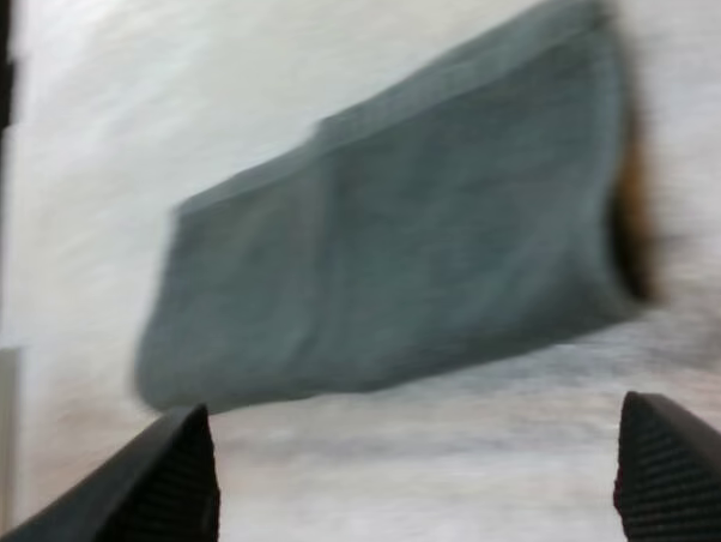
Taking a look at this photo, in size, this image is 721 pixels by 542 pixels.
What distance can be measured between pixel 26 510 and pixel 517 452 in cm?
46.8

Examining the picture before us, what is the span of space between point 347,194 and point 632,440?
0.268 meters

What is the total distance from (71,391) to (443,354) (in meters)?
0.364

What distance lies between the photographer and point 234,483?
399 mm

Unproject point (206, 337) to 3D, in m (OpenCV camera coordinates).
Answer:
(-0.092, 0.040, 0.437)

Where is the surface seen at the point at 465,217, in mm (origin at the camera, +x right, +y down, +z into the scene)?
(43, -22, 302)

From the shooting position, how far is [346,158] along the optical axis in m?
0.367

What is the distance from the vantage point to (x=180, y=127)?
49.4cm

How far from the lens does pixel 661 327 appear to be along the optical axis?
0.242 meters

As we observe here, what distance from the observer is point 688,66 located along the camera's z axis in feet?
0.813

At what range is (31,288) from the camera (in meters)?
0.640

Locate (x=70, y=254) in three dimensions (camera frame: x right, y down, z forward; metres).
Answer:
(-0.232, -0.013, 0.592)

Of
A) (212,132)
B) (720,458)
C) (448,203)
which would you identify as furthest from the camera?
(212,132)

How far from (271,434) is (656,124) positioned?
24.0cm

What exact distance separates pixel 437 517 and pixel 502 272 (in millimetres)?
104

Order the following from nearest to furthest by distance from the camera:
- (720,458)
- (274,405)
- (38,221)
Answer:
1. (720,458)
2. (274,405)
3. (38,221)

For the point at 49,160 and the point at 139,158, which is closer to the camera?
the point at 139,158

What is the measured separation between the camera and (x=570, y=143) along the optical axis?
0.275 m

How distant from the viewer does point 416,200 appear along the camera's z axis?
0.324 metres

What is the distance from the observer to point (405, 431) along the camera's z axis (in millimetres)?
316

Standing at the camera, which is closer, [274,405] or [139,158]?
[274,405]

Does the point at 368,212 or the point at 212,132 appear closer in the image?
the point at 368,212

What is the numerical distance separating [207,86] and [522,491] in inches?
12.88
